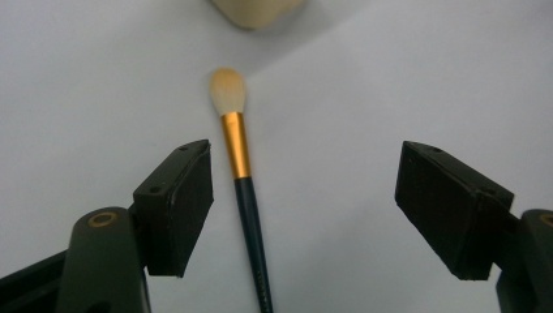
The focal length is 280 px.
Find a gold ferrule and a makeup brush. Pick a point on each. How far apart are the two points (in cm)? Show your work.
Gold ferrule: pixel (232, 120), depth ≈ 20.1 cm
Makeup brush: pixel (227, 88), depth ≈ 20.3 cm
Difference across the image ≈ 2.4 cm
Depth difference = 20.3 − 20.1 = 0.2 cm
Distance = √(difference across the image² + depth difference²) = √(2.4² + 0.2²) = 2.4 cm
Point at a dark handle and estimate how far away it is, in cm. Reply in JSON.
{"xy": [243, 183], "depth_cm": 19.3}
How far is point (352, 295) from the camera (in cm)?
19.7
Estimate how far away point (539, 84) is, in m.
0.251
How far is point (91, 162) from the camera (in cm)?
19.3
